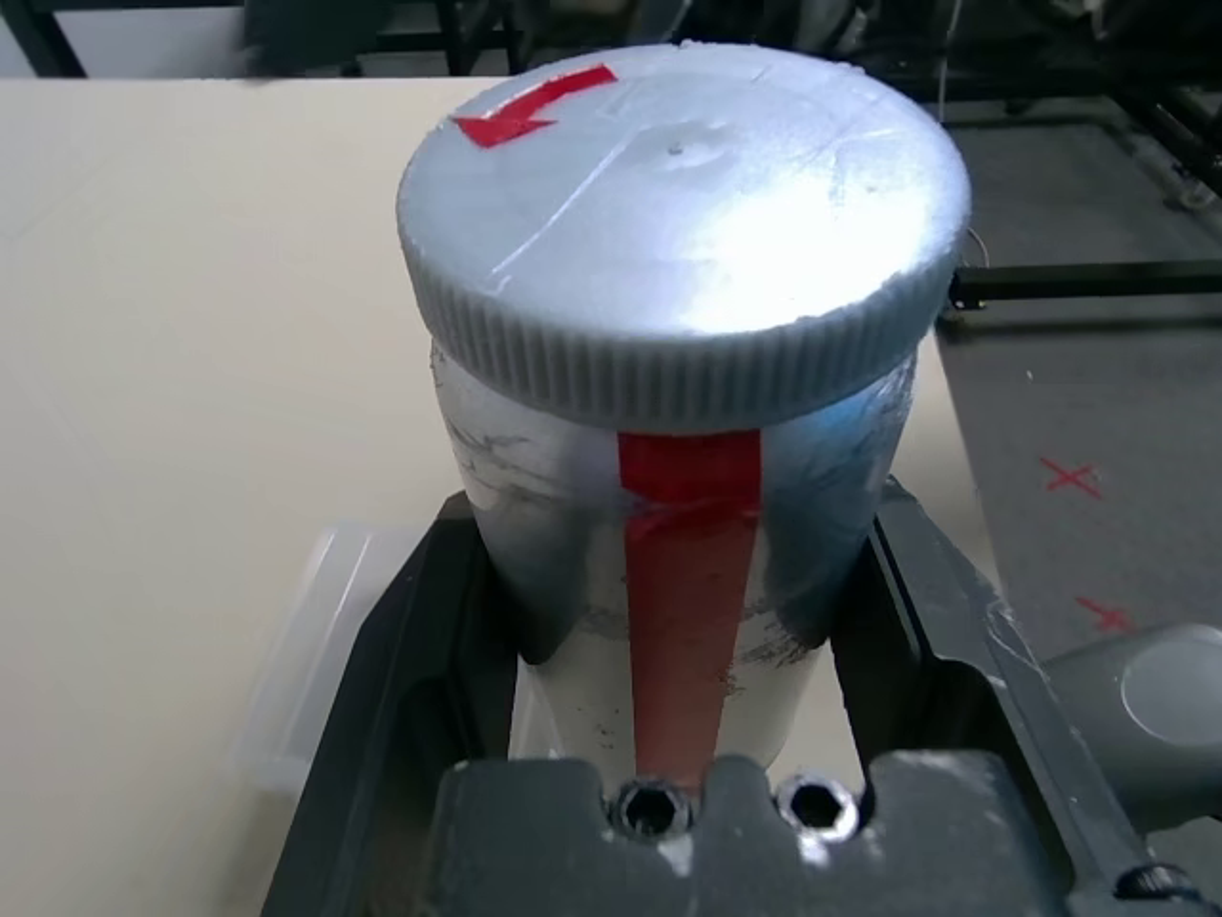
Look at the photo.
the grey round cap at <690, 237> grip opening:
5 cm
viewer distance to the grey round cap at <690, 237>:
6 cm
